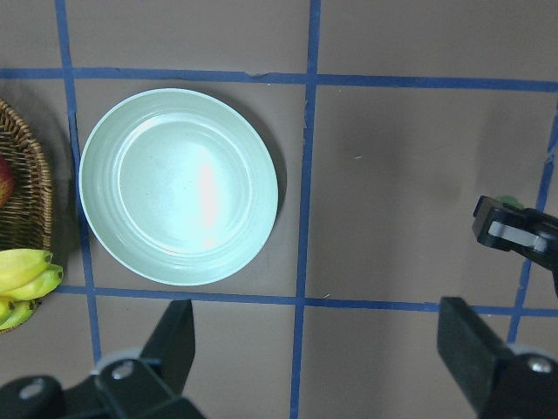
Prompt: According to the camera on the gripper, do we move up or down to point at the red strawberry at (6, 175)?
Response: It's up.

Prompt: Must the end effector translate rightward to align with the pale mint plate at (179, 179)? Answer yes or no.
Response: no

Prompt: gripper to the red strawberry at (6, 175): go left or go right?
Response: That's left.

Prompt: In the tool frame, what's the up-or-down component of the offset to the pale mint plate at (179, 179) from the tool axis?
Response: Move 1.4 centimeters up.

